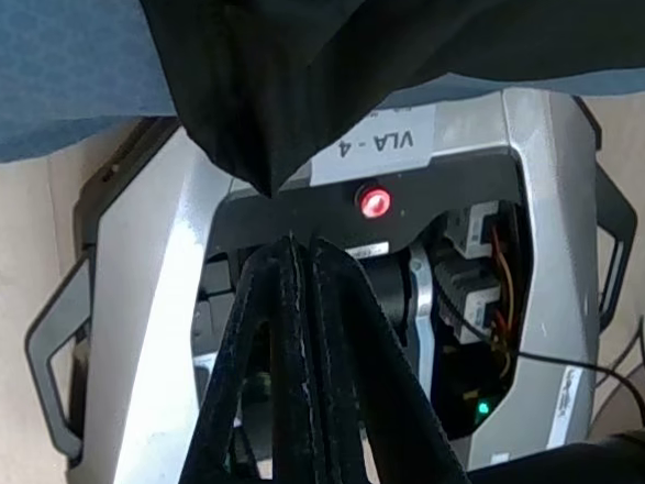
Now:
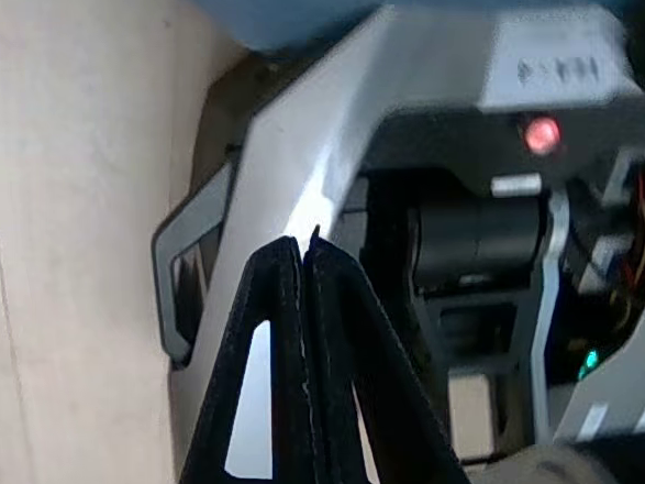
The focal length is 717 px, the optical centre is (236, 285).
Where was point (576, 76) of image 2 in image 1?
[394, 148]
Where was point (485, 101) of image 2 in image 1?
[315, 179]
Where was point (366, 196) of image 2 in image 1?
[231, 277]
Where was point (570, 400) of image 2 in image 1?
[471, 449]
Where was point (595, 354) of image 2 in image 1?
[485, 404]
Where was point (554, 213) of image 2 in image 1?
[416, 274]
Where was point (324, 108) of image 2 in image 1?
[162, 201]
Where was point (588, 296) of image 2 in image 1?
[471, 347]
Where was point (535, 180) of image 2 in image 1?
[383, 247]
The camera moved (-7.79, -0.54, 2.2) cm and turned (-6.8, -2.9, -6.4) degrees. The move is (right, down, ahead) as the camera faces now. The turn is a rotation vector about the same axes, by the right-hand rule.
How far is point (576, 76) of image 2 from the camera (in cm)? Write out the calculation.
Same point in image 1: (394, 148)
Lens distortion: small
With the camera's turn undone = (394, 148) rotated by (6.8, 2.9, 6.4) degrees = (458, 77)
Parallax in x = 458 - 576 = -118 px
Pixels from centre = 458 - 236 = 222 px
Depth = (focal length × move right - pixels from centre × move ahead) / parallax = (717 × (-7.79) - 222 × 2.2) / (-118) = (-5585.43 - 488.4) / (-118) = -6073.83 / (-118) = 51.5 cm
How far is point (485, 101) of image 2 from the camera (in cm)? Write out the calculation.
Same point in image 1: (315, 179)
Lens distortion: small
With the camera's turn undone = (315, 179) rotated by (6.8, 2.9, 6.4) degrees = (371, 101)
Parallax in x = 371 - 485 = -114 px
Pixels from centre = 371 - 236 = 135 px
Depth = (focal length × move right - pixels from centre × move ahead) / parallax = (717 × (-7.79) - 135 × 2.2) / (-114) = (-5585.43 - 297) / (-114) = -5882.43 / (-114) = 51.6 cm
